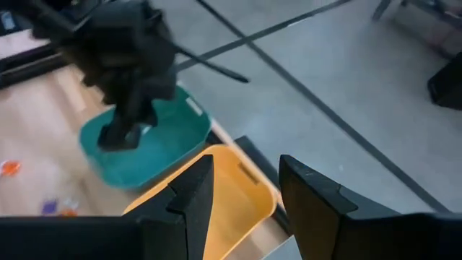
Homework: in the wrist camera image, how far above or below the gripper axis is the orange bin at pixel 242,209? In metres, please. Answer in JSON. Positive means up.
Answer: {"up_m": -0.22}
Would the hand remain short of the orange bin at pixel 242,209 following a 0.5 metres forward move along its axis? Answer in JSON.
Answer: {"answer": false}
